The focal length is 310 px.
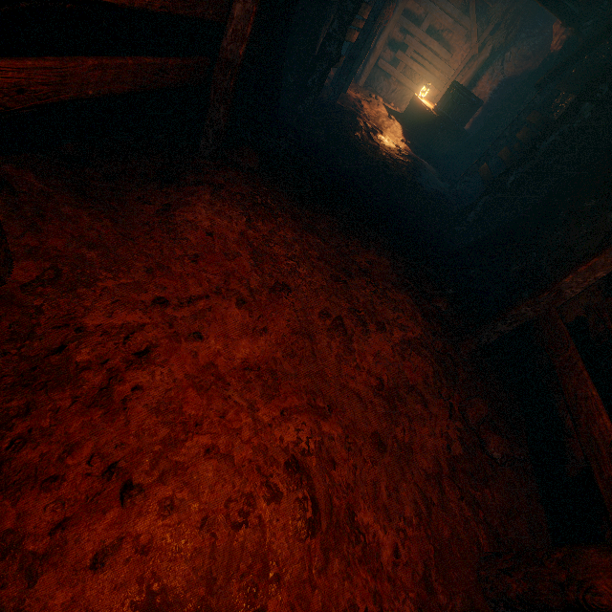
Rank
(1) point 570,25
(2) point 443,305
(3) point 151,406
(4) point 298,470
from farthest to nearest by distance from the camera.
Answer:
(1) point 570,25 > (2) point 443,305 > (4) point 298,470 > (3) point 151,406

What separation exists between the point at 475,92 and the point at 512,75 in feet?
3.90

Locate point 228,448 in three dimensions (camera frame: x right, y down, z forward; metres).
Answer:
(-0.47, 0.87, 1.86)

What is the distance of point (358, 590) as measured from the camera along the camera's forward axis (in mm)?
1769

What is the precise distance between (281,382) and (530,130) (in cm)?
792

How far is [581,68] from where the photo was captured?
6137 millimetres

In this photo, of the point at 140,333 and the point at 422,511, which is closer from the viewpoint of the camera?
the point at 140,333

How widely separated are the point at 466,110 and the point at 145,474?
1209cm

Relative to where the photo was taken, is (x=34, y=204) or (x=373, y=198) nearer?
(x=34, y=204)

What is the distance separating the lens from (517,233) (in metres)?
4.92

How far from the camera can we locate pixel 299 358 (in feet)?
9.02

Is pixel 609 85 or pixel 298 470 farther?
pixel 609 85

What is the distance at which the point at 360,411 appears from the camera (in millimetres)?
2709

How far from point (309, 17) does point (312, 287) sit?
16.7 feet

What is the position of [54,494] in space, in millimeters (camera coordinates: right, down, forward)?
(-1170, 880, 1426)

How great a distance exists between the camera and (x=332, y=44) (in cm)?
544

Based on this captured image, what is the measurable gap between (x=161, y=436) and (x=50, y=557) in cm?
61

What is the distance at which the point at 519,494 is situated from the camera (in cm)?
290

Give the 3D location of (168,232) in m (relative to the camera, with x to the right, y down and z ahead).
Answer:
(-1.28, -0.68, 2.84)

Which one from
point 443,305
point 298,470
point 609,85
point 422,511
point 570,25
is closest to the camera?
point 298,470

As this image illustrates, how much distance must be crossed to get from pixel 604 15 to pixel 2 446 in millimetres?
10562

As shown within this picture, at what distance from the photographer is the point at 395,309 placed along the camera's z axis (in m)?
3.63

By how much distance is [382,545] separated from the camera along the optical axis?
2.12 meters
